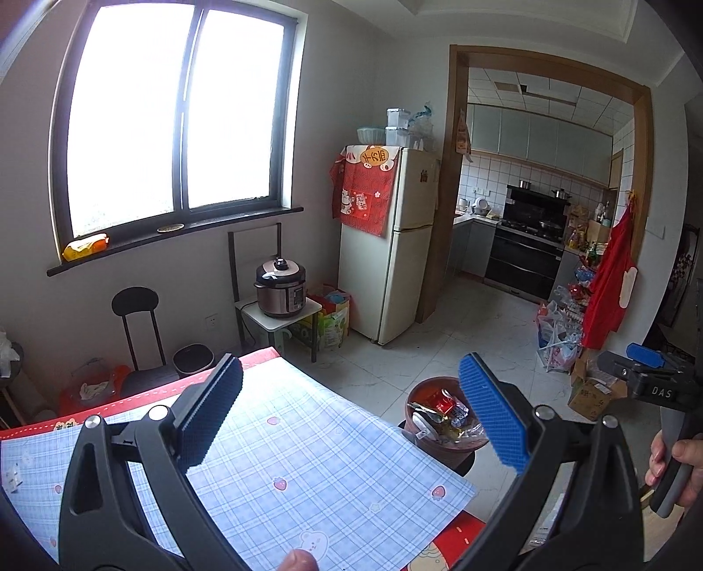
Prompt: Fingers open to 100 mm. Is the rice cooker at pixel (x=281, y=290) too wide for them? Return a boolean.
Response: True

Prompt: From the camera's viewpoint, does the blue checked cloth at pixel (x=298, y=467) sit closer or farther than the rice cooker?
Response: closer

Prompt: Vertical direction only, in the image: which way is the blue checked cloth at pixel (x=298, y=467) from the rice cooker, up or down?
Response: down

